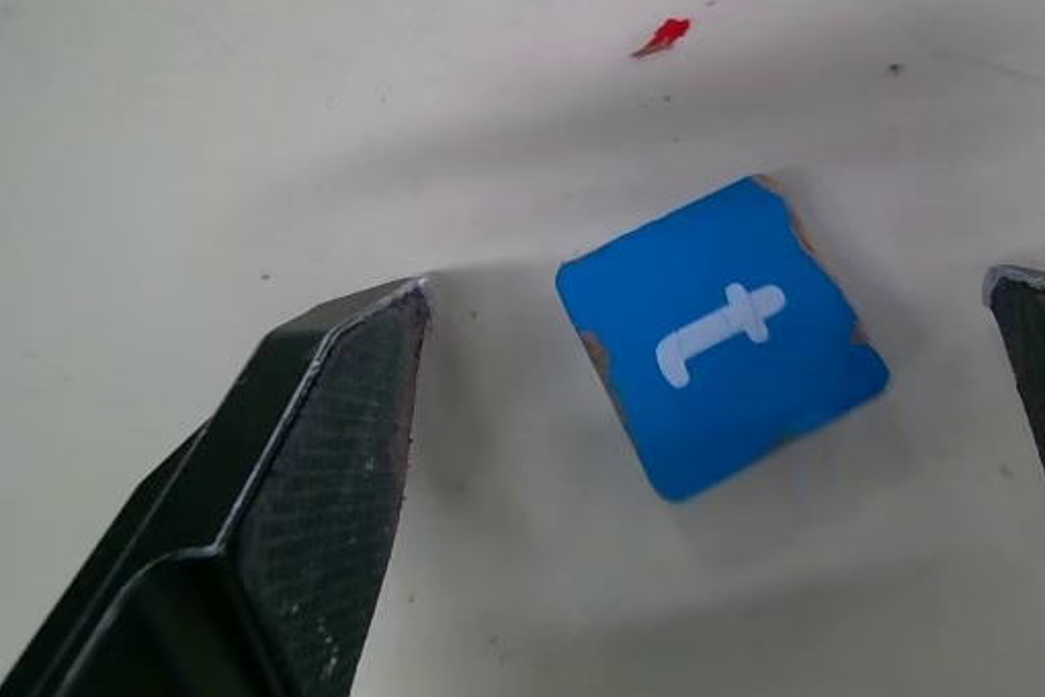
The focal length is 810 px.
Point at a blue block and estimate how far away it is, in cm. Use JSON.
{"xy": [724, 343], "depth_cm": 9.9}
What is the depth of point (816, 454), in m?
0.102
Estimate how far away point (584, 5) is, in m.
0.121
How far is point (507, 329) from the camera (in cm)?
10.8
